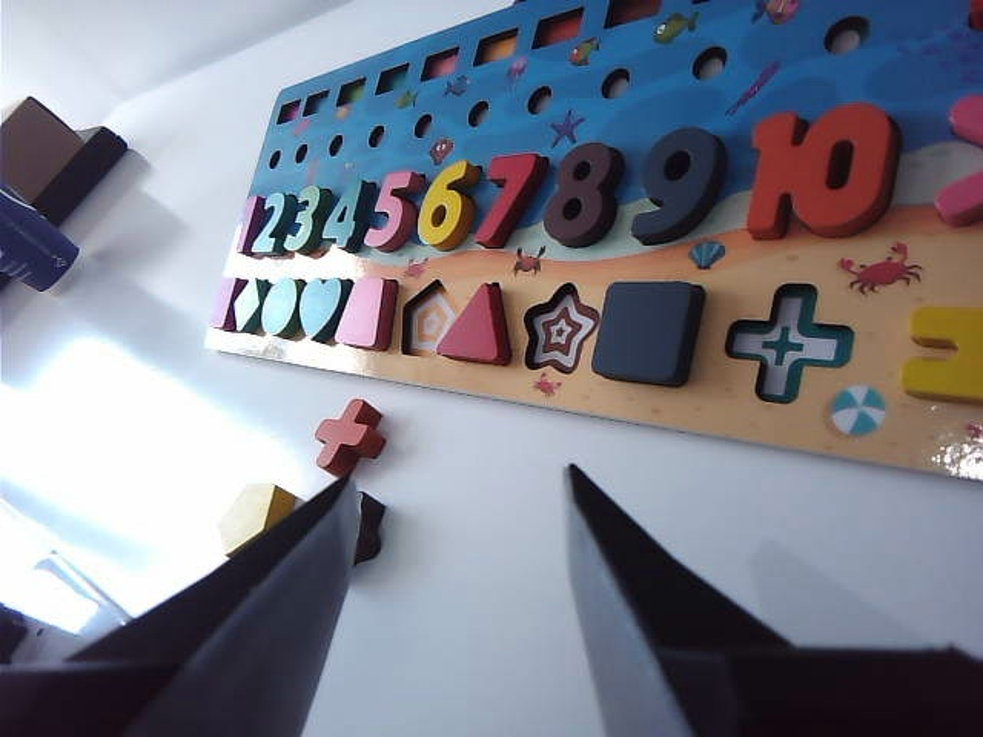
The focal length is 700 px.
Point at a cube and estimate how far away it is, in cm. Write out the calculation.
Location: (647, 332)
Edge pixels: (637, 383), (658, 281)
Size in the image = sqrt((658 - 637)^2 + (383 - 281)^2) = 104 px
True size: about 3.4 cm
Distance = focal length * true size / size in the image = 700 * 3.4 / 104 = 22.9 cm
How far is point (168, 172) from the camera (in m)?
0.742
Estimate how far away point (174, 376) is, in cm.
44.3
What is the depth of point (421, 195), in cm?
32.6
